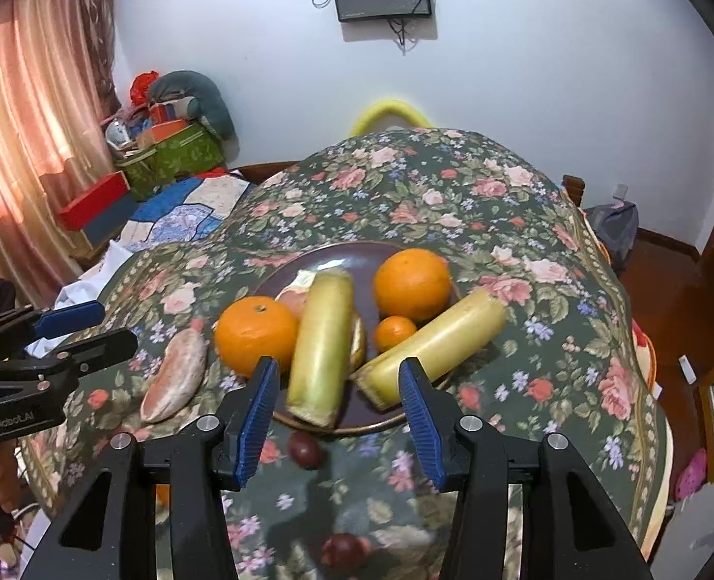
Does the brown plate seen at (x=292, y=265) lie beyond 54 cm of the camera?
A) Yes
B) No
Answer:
B
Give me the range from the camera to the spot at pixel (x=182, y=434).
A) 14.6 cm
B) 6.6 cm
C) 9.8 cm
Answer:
B
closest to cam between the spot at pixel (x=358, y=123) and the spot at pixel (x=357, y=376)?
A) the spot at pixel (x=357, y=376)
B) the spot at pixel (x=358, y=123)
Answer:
A
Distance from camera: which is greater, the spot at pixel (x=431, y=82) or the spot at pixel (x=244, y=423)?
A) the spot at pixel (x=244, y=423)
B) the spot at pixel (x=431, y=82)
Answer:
B
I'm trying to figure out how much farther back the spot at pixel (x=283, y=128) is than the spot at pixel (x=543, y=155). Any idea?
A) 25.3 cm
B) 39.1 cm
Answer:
A
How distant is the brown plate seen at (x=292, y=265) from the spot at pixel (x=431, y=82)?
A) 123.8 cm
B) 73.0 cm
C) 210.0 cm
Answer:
A
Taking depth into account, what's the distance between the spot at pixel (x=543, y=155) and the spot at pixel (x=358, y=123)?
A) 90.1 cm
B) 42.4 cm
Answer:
A
